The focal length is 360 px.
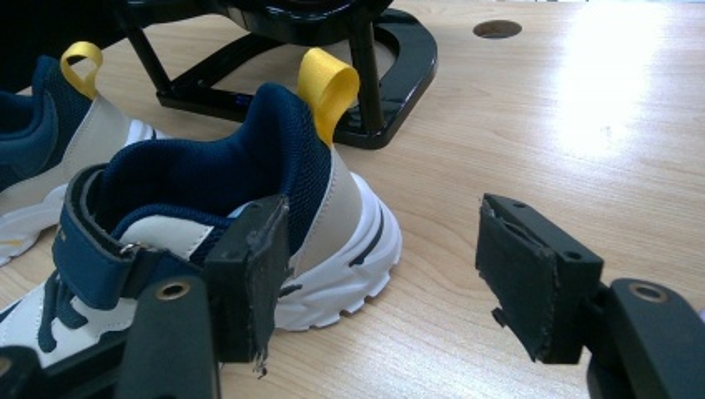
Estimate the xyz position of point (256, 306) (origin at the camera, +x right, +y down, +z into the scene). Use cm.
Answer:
(-1.9, 2.1, 7.1)

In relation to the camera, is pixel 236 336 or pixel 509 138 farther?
pixel 509 138

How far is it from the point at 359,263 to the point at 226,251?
0.109m

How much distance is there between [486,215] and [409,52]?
29.9 centimetres

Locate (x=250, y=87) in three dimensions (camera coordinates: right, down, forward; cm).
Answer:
(-10.8, -11.9, 38.3)

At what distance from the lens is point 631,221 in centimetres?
19.9

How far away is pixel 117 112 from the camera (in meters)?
0.260

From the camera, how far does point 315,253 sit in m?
0.159

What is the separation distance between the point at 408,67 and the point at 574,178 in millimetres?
177

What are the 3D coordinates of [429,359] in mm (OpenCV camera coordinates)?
(36, 74, 165)

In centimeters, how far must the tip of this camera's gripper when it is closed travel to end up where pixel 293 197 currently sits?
4.1

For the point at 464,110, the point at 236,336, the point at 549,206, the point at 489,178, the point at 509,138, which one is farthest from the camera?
the point at 464,110

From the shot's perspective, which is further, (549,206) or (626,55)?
(626,55)

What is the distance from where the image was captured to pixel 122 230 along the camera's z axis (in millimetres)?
121

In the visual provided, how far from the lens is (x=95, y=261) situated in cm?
11.1

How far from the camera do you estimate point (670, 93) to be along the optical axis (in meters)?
0.269

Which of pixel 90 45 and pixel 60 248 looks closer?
pixel 60 248

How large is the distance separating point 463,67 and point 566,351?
1.040ft

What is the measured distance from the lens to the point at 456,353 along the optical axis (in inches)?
6.51

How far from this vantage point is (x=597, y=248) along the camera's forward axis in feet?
0.627

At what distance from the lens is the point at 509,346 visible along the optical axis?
16.4 centimetres

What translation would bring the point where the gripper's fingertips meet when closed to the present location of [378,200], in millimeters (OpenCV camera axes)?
(5, -6, 79)

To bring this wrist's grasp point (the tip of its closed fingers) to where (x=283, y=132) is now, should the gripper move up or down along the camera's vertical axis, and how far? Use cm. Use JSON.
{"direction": "up", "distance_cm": 3.3}

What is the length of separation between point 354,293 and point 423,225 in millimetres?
67

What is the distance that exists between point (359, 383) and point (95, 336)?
10.8 centimetres

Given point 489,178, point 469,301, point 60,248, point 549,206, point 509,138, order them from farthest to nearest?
point 509,138, point 489,178, point 549,206, point 469,301, point 60,248

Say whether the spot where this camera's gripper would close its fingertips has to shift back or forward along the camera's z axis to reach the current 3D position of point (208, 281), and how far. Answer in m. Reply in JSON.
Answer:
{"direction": "back", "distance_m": 0.045}
